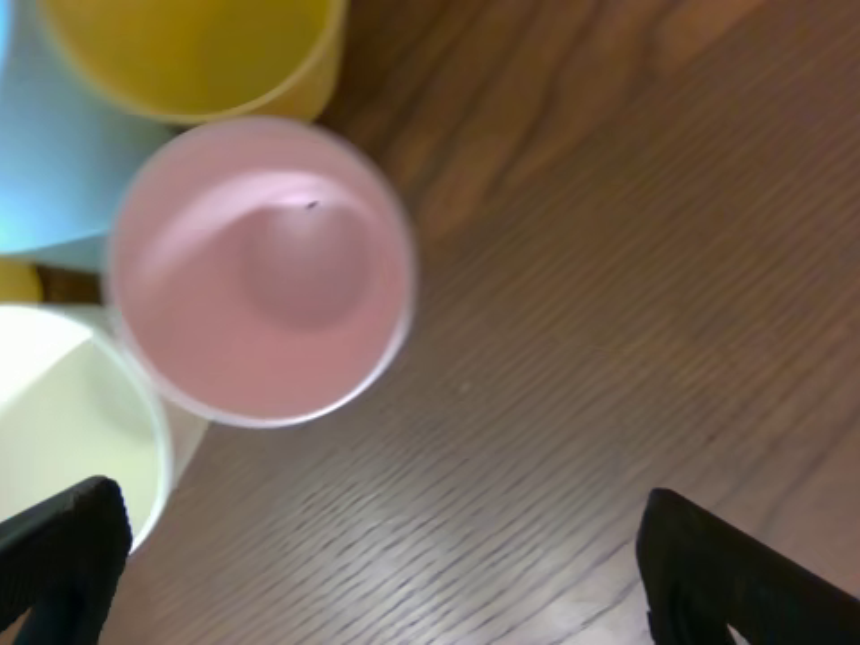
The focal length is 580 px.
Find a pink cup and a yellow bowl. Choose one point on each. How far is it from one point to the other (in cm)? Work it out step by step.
Pink cup: pixel (262, 275), depth ≈ 21.1 cm
Yellow bowl: pixel (197, 61), depth ≈ 21.5 cm
Difference in the image plane ≈ 8.4 cm
Depth difference = 21.5 - 21.1 = 0.4 cm
Straight-line distance = √(difference in the image plane² + depth difference²) = √(8.4² + 0.4²) = 8.4 cm
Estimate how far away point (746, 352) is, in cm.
22.3
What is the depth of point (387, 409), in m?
0.230
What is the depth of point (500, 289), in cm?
22.4
